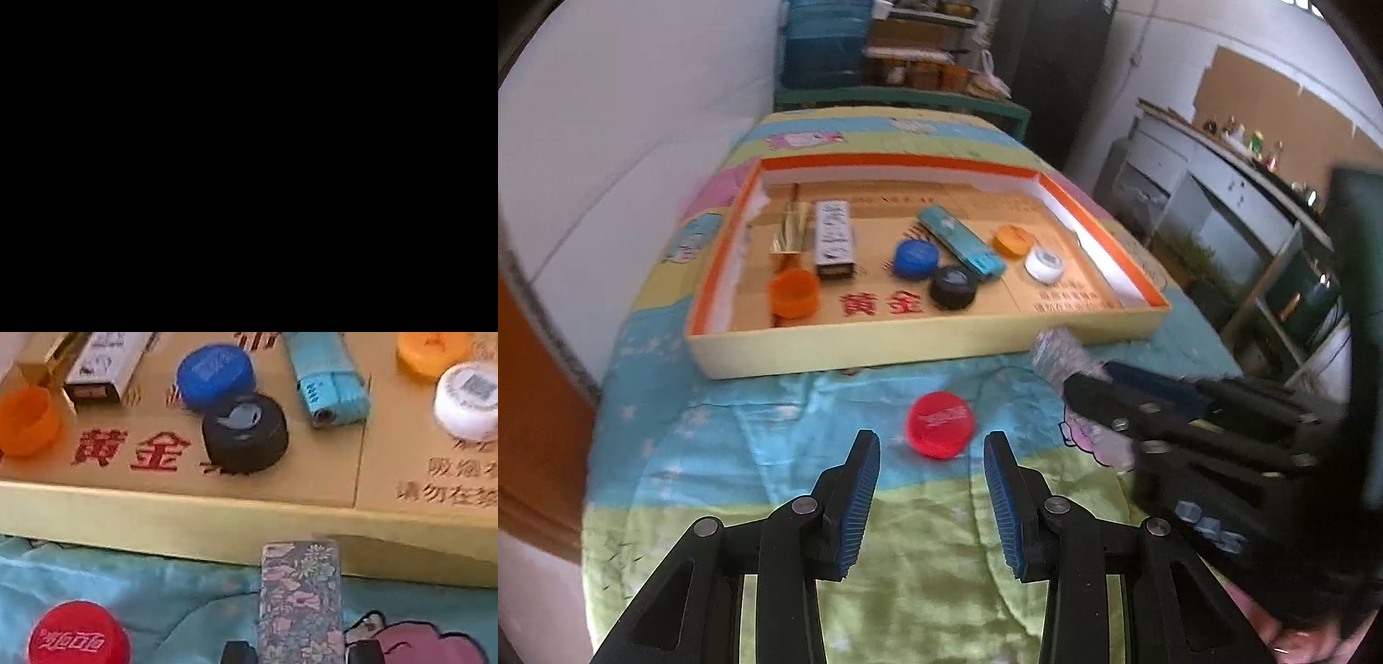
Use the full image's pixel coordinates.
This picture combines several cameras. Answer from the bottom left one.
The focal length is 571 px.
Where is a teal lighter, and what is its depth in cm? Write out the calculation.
Position in the image: (319, 365)
Endpoints: (290, 363), (346, 344)
Size in pixels = √((346 - 290)² + (363 - 344)²) = 59 px
Real size ≈ 2.3 cm
Distance from the camera = focal length × real size / size in pixels = 571 × 2.3 / 59 = 22.3 cm
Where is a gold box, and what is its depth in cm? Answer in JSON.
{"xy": [59, 343], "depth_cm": 23.0}
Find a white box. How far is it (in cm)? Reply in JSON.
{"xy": [119, 339], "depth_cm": 23.3}
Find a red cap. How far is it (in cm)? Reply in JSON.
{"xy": [78, 652], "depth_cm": 14.9}
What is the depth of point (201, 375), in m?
0.21
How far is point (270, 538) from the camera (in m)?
0.16
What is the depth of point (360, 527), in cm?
14.7
